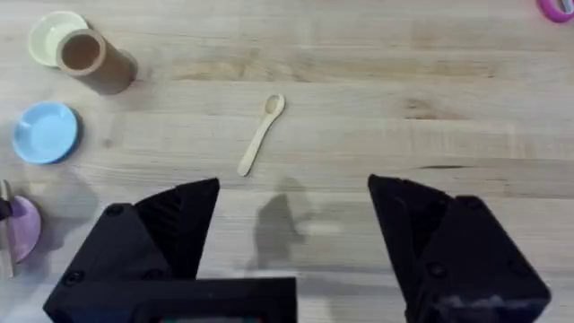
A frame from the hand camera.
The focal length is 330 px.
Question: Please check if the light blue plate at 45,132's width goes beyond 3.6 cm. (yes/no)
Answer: Yes

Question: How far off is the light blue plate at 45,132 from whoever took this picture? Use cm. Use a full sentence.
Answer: From the lens, the light blue plate at 45,132 is about 40.6 cm away.

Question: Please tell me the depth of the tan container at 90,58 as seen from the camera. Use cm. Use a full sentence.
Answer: The distance from the camera to the tan container at 90,58 is 38.9 cm.

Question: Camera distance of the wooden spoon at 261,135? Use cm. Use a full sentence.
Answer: The wooden spoon at 261,135 appears at a camera distance of 39.4 cm.

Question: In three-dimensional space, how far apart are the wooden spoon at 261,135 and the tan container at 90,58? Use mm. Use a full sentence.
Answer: The actual distance between the wooden spoon at 261,135 and the tan container at 90,58 is close to 223 mm.

